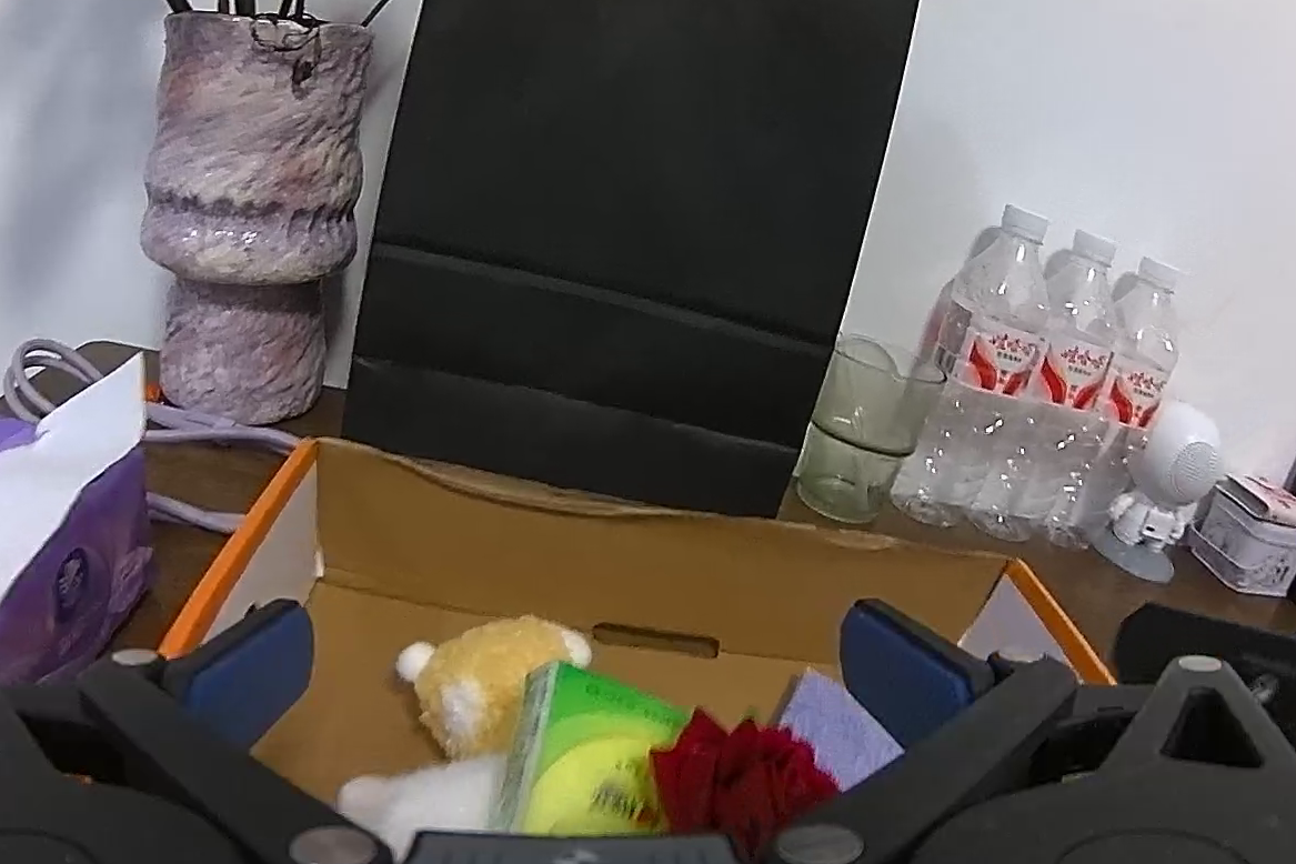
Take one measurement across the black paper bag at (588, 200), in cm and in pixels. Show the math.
Real size ≈ 25.2 cm
Endpoints: (388, 155), (856, 262)
Apparent size = sqrt((856 - 388)^2 + (262 - 155)^2) = 480 px
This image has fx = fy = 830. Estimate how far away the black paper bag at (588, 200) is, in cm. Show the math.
Depth = focal length * real size / apparent size = 830 * 25.2 / 480 = 43.6 cm
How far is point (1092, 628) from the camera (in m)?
0.455
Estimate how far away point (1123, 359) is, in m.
0.503
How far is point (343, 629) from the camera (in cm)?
33.2
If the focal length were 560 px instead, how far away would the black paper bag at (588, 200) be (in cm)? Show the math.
Depth = focal length * real size / apparent size = 560 * 25.2 / 480 = 29.4 cm
